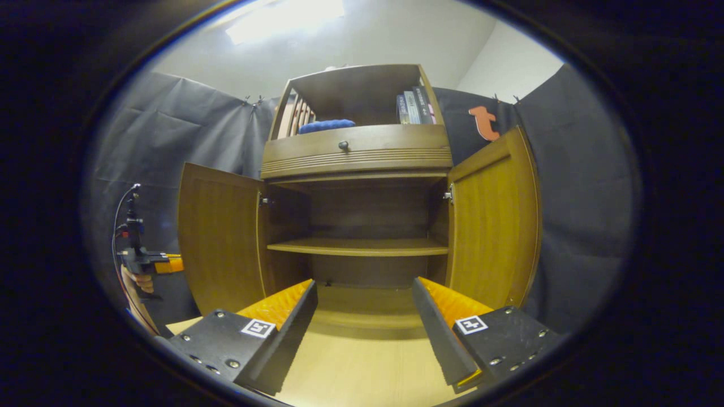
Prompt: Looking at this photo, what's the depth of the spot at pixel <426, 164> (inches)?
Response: 16.8 inches or so.

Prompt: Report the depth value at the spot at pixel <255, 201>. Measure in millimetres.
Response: Approximately 466 millimetres.

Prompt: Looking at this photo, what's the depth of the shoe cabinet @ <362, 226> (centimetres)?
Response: The shoe cabinet @ <362, 226> sits about 85.0 centimetres away.

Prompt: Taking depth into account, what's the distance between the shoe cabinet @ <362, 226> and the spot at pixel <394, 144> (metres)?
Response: Approximately 0.500 metres.

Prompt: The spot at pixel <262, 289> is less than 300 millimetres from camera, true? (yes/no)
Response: no

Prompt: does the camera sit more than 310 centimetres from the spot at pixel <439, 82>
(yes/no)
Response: no

